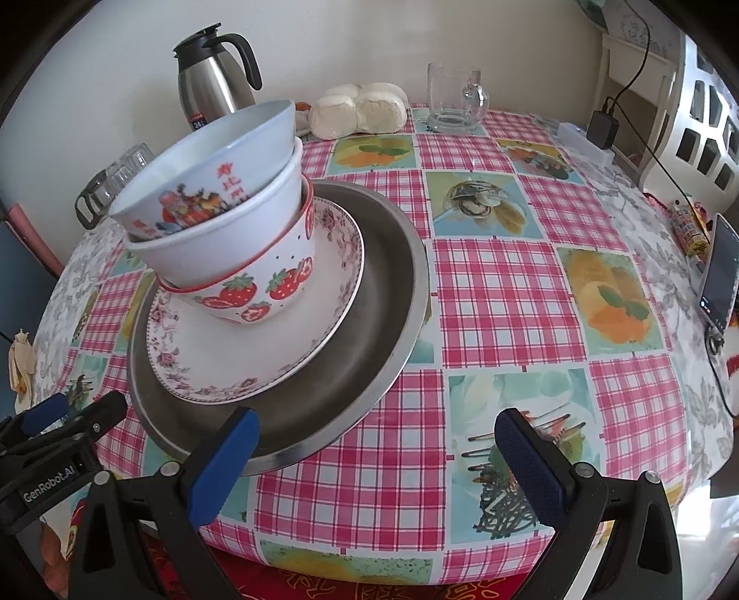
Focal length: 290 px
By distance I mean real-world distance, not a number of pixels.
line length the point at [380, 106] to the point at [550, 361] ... 15.5 inches.
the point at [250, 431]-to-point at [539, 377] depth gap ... 3.3 inches.
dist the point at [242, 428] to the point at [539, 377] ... 7.5 inches.
